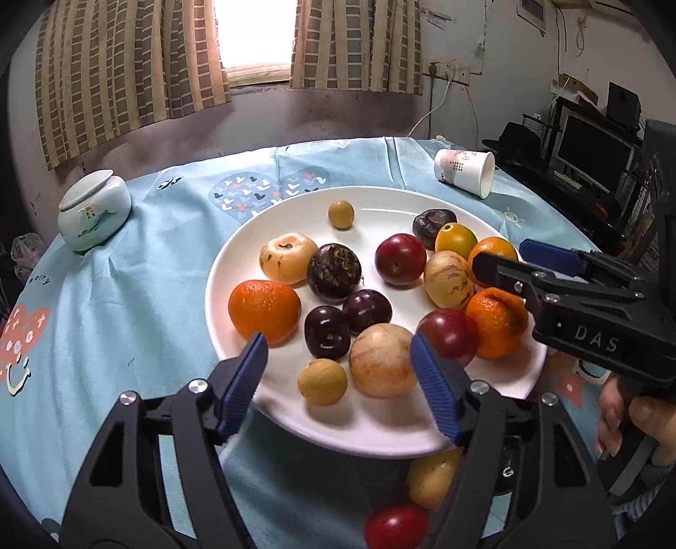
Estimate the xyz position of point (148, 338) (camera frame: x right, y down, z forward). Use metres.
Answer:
(-0.148, 0.056, 0.158)

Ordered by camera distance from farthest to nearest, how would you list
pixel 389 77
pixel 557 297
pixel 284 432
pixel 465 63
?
pixel 465 63
pixel 389 77
pixel 284 432
pixel 557 297

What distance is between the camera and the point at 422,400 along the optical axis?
0.432 ft

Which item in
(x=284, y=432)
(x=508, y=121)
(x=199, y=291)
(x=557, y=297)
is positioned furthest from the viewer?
(x=508, y=121)

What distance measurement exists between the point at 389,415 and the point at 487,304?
0.285ft

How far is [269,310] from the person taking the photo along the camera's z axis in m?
0.140

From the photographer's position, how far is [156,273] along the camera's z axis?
8.11 inches

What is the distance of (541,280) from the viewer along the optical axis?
9.3 centimetres

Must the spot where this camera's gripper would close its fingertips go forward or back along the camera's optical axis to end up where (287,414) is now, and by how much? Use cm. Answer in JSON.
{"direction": "back", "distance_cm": 2.7}

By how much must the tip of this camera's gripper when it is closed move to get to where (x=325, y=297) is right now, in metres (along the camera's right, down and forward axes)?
(-0.008, -0.015, 0.043)

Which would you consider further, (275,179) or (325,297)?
(275,179)

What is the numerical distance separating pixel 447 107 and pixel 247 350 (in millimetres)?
1181

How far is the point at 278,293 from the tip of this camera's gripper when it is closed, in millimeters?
43

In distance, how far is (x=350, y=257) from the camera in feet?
0.606

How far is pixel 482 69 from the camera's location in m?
0.780

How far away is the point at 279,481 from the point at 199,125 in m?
1.007

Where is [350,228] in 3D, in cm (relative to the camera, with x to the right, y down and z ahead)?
(1.3, -4.0, 26.1)

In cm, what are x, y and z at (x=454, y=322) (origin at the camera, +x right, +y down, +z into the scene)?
(6.5, 3.1, 13.2)

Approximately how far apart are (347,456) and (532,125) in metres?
1.490

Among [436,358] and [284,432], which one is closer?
[436,358]

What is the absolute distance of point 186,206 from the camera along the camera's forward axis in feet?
0.979

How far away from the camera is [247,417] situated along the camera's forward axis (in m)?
0.125

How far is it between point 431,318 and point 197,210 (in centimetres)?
29.2

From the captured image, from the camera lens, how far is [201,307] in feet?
0.613

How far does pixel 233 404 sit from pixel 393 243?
151 mm

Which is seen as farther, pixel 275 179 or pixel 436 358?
pixel 275 179

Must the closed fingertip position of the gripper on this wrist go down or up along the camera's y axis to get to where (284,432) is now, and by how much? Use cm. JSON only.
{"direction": "down", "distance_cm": 5.6}
